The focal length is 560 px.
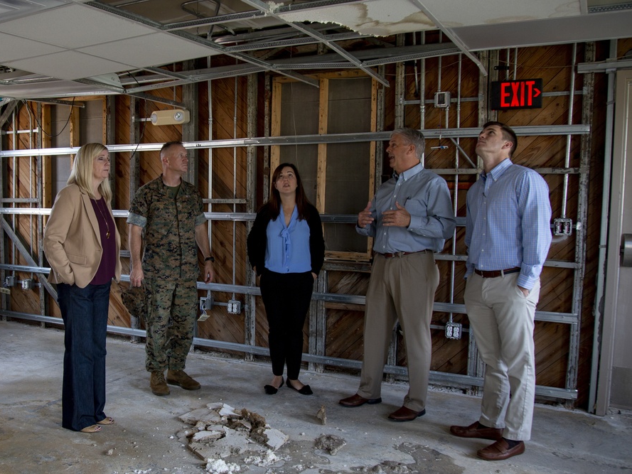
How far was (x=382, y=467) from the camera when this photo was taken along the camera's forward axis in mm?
3037

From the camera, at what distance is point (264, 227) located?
4.18m

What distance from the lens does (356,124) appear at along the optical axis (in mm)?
4689

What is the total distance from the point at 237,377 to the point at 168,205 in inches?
60.3

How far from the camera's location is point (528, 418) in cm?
312

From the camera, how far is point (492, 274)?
3.20 metres

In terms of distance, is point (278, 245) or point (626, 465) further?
point (278, 245)

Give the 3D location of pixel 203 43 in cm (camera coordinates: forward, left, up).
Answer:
(345, 69, 118)

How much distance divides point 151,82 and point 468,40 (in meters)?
3.30

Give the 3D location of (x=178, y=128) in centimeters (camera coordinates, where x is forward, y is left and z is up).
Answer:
(549, 134, 105)

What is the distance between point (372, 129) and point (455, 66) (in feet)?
2.58

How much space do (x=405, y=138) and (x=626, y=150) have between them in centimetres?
148

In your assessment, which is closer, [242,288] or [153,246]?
[153,246]

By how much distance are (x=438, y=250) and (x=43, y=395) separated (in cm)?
301

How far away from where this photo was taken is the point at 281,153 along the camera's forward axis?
496 cm

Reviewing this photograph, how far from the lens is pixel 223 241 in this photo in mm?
5288

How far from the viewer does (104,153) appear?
3.36m

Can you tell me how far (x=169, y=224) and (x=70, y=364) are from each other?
1.25 metres

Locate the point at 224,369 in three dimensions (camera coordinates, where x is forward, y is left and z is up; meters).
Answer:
(4.87, 0.79, -1.14)

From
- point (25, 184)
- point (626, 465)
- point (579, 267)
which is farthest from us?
point (25, 184)

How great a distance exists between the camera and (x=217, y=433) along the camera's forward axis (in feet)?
11.1

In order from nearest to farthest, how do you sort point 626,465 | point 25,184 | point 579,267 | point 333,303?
1. point 626,465
2. point 579,267
3. point 333,303
4. point 25,184

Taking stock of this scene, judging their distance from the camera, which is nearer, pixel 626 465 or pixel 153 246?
pixel 626 465
